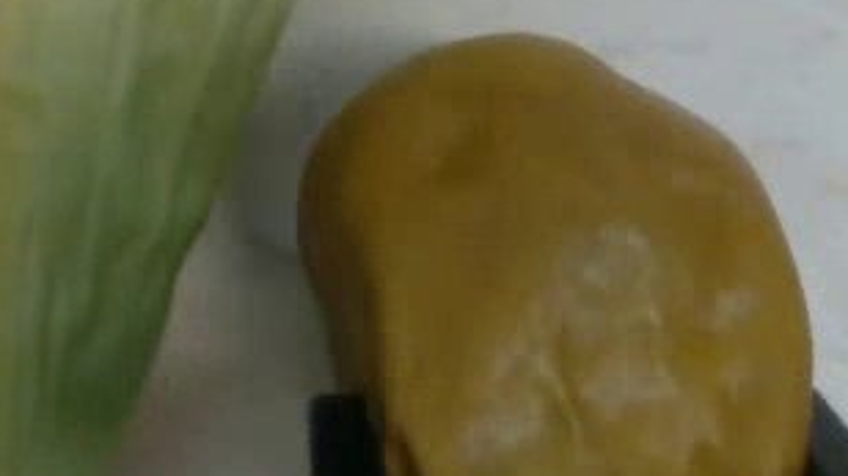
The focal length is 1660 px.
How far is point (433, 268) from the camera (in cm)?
17.1
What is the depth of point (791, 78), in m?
0.232
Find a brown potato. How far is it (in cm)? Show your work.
Location: (587, 372)
Edge pixels: (387, 457), (808, 329)
Size in the image = √((808 - 387)² + (457 - 329)²) = 440 px
Physical size ≈ 4.6 cm
Distance from the camera = focal length · physical size / size in the image = 1660 · 4.6 / 440 = 17.4 cm
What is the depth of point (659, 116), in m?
0.185
